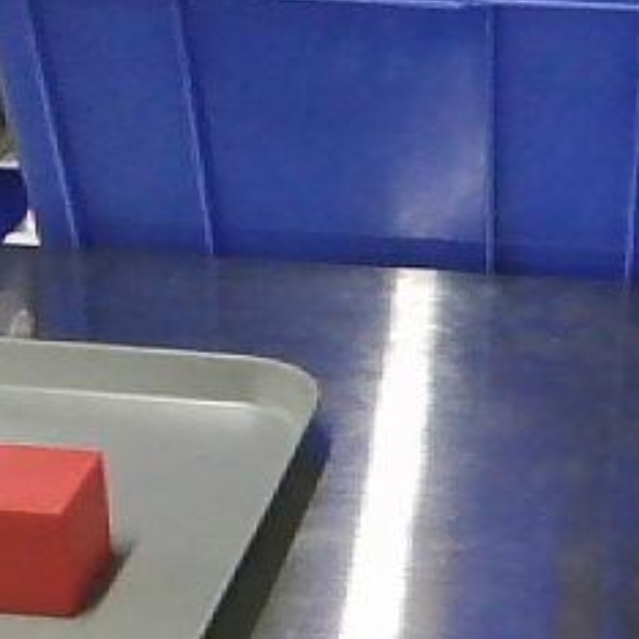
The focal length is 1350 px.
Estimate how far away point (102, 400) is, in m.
0.497
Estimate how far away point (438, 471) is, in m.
0.471
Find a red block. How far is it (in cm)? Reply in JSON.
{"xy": [20, 514], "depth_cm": 36.6}
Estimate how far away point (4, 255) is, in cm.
63.1
